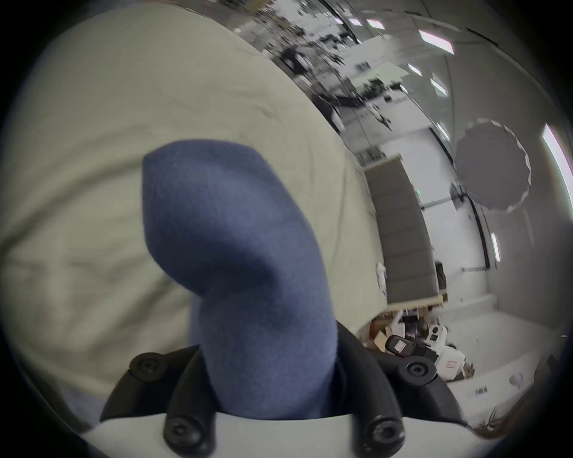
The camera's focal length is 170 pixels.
How much more remote from the camera is the point at 413,253 than the point at 346,315?
[A] 158.2 centimetres
[B] 48.1 centimetres
[C] 26.5 centimetres
[D] 87.2 centimetres

[B]

How far is the point at 327,104 from me, looking through this camera?
[A] 110.4 centimetres
[B] 35.1 centimetres
[C] 62.3 centimetres
[D] 195.7 centimetres

[D]

Determine whether the point at 153,285 is positioned farther from the camera than the point at 276,145.
[A] Yes
[B] No

[B]

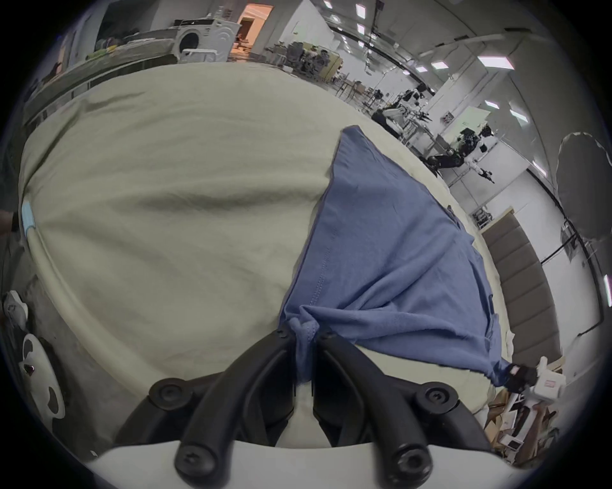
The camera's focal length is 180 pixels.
How far is the point at 326,119 from me, looking through this camera?
[A] 72.0 centimetres
[B] 34.5 centimetres

[B]

Determine whether the point at 337,123 is positioned farther from the camera than the point at 417,178.
[A] Yes
[B] No

[B]

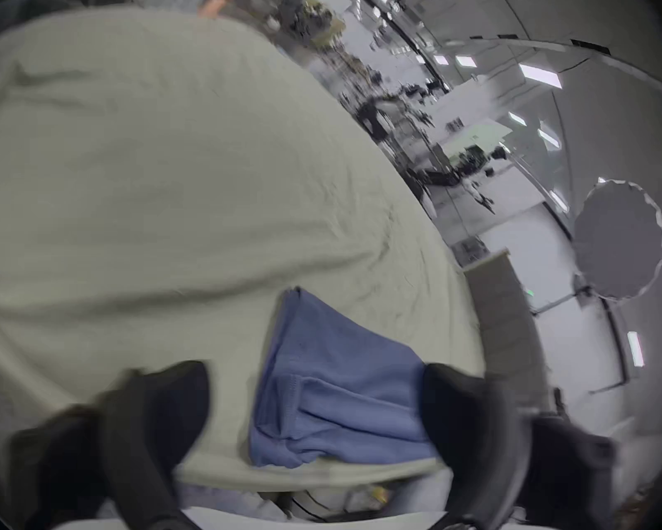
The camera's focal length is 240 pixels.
How far is the point at 356,126 from me, looking through this camera?
[A] 38.5 centimetres
[B] 87.3 centimetres
[C] 58.0 centimetres
[D] 25.6 centimetres

[B]

Determine whether the point at 245,353 is positioned farther from the camera than the point at 179,339.
[A] No
[B] Yes

[B]

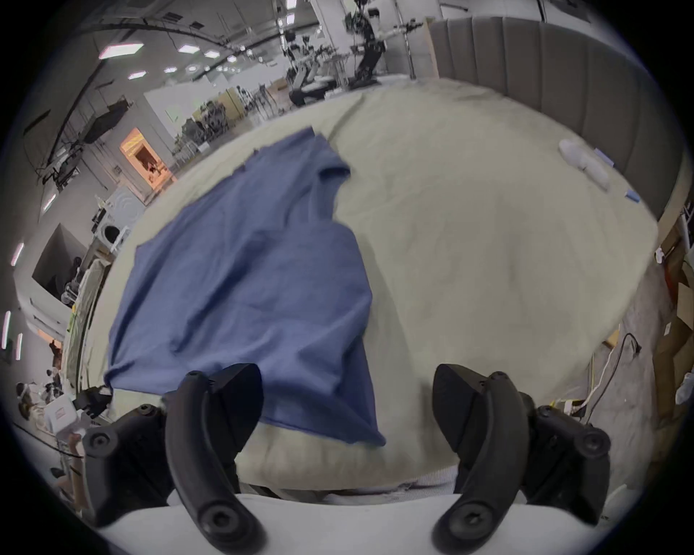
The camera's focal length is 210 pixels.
How far is the point at 294,193 from me, looking through this camera?
[A] 25.5 centimetres
[B] 11.7 centimetres

[A]

Determine whether the point at 213,125 is positioned farther from the camera than the point at 517,372.
[A] No
[B] Yes

[B]

